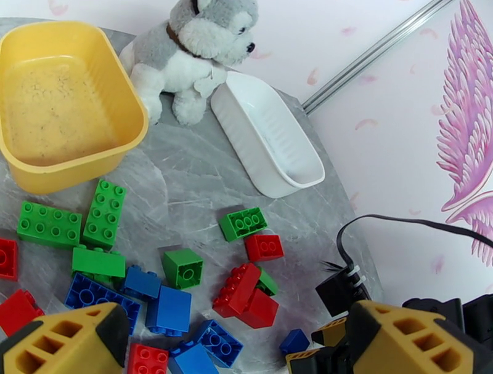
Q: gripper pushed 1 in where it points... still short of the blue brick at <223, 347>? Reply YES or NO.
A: YES
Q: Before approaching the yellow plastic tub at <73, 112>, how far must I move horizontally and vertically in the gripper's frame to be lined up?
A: left: 20.6 cm, up: 5.5 cm
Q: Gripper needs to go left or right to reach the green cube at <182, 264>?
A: left
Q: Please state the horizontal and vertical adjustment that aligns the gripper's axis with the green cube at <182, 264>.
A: left: 5.6 cm, down: 8.4 cm
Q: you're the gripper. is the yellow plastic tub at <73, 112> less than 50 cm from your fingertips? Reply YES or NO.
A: YES
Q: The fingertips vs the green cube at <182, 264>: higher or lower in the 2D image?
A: lower
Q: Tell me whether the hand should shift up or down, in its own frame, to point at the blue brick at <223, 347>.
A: down
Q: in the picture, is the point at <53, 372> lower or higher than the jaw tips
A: lower
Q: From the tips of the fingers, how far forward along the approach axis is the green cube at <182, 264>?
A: 12.1 cm
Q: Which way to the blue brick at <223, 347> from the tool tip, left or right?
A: left
